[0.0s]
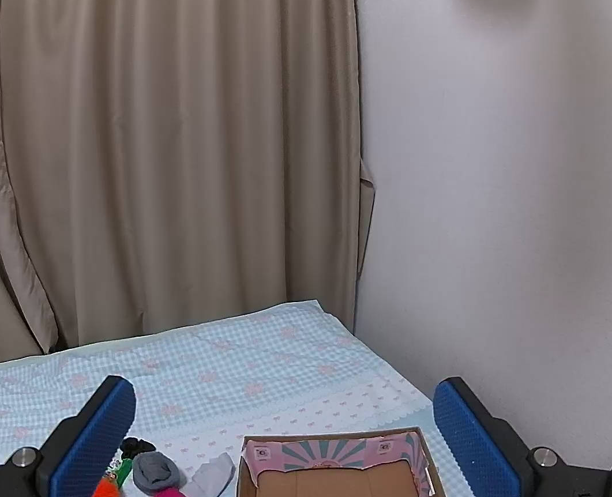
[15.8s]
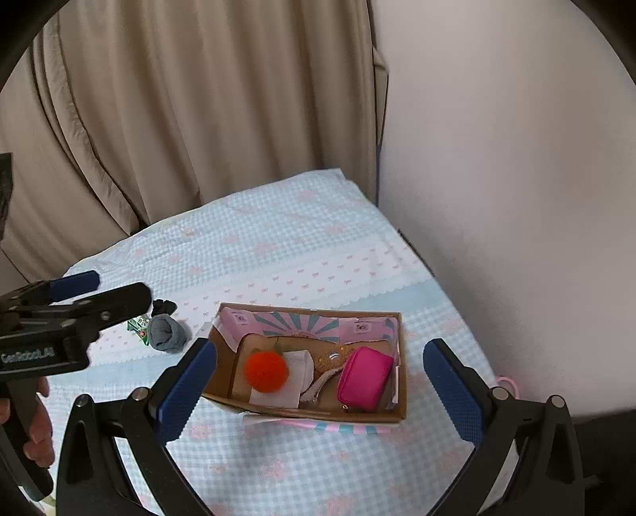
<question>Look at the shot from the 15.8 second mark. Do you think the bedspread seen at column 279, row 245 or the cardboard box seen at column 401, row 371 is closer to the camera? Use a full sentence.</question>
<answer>Weighing the bedspread seen at column 279, row 245 against the cardboard box seen at column 401, row 371 for camera distance, the nearer is the cardboard box.</answer>
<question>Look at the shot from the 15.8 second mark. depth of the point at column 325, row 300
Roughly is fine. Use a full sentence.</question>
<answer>The depth of the point at column 325, row 300 is 50 cm.</answer>
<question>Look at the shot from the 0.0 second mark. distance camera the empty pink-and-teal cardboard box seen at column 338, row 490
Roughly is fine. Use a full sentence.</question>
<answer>In camera coordinates, the empty pink-and-teal cardboard box seen at column 338, row 490 has a depth of 50 cm.</answer>
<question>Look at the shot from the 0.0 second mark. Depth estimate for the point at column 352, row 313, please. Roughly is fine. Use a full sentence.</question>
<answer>The point at column 352, row 313 has a depth from the camera of 124 cm.</answer>
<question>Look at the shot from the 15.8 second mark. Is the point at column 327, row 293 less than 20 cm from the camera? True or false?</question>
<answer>False</answer>
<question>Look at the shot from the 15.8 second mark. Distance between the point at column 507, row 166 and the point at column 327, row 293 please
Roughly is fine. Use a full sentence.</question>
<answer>The point at column 327, row 293 lies at a distance from the point at column 507, row 166 of about 47 cm.</answer>
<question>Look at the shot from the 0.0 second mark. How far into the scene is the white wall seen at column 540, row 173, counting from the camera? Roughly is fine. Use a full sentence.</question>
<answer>Seen from the camera, the white wall seen at column 540, row 173 lies at a depth of 55 cm.</answer>
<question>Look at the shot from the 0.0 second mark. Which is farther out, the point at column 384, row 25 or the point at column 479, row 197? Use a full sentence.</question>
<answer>Comparing how far the point at column 384, row 25 and the point at column 479, row 197 are from the camera, the farther is the point at column 384, row 25.</answer>
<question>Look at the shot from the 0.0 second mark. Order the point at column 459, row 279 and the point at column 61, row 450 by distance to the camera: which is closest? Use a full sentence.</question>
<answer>Measured from the camera, the closer of the point at column 459, row 279 and the point at column 61, row 450 is the point at column 61, row 450.</answer>
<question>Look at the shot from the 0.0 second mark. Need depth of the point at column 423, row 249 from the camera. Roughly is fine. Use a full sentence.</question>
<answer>The scene depth at the point at column 423, row 249 is 90 cm.</answer>
